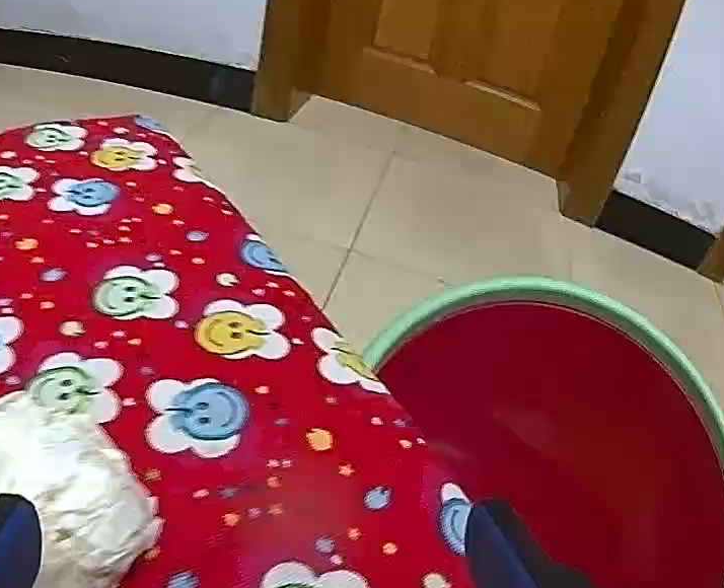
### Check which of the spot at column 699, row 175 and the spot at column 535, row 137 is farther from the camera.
the spot at column 535, row 137

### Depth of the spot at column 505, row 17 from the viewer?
~1.56 m

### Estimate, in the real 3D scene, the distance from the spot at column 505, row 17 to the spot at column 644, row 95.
~0.44 m

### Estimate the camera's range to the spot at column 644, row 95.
~1.37 m

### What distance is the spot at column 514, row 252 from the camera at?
~1.43 m

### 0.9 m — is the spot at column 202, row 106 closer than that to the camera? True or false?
false

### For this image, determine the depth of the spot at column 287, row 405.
~0.23 m

